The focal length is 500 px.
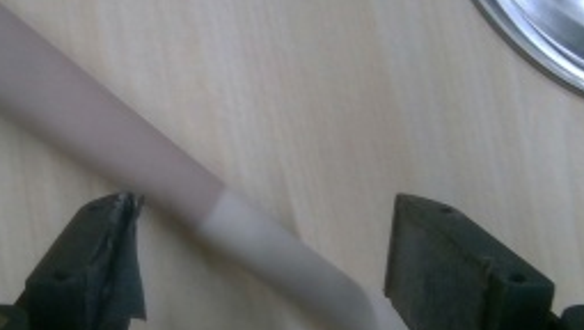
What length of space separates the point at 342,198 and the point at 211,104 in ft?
0.149

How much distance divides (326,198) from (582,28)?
0.107 m

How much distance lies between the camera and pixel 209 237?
4.79 inches

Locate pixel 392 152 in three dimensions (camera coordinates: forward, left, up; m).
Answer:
(0.154, -0.029, 0.003)

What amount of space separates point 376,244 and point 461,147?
0.042 m

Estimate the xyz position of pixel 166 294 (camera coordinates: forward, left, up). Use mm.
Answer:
(123, 32, -33)

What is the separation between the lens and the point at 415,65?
0.534 ft

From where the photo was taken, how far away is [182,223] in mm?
124

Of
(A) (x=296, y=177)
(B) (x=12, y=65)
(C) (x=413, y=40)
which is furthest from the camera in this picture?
(C) (x=413, y=40)

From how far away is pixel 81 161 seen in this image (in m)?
0.118

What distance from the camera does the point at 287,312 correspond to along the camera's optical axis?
13.3cm

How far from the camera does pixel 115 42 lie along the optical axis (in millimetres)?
132

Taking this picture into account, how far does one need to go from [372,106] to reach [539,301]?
91 mm

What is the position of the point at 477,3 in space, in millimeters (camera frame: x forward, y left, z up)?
(174, -59, 52)

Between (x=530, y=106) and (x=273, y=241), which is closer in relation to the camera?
(x=273, y=241)

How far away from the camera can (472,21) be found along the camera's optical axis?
173 mm

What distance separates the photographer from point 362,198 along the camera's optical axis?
0.483 ft

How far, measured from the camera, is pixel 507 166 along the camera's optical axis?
16.6 centimetres

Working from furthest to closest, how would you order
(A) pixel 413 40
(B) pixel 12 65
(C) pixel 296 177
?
(A) pixel 413 40 > (C) pixel 296 177 > (B) pixel 12 65

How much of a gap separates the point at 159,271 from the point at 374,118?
0.253ft

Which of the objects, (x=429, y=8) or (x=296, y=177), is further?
(x=429, y=8)

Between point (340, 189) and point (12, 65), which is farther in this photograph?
point (340, 189)

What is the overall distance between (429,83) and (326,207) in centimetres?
5.3
